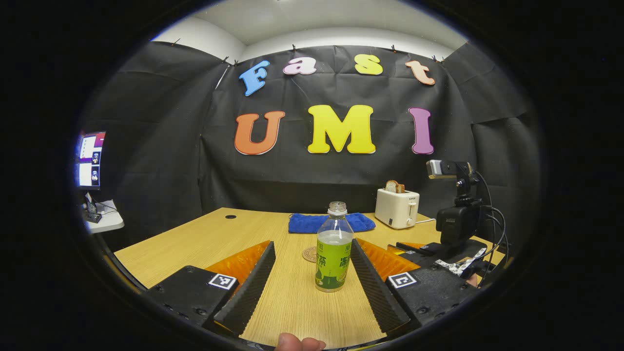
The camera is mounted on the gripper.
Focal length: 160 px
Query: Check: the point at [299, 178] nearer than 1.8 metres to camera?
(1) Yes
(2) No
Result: 1
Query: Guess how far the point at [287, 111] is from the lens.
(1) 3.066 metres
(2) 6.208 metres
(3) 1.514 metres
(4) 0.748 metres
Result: 4
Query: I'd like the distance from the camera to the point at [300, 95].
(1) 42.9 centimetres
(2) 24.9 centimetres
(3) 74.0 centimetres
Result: 3
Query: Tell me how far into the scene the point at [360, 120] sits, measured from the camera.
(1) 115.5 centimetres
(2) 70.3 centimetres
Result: 2
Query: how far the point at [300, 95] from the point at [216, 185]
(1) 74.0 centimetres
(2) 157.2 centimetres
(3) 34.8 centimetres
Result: 1
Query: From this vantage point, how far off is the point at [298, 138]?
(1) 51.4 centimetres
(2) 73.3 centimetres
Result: 2
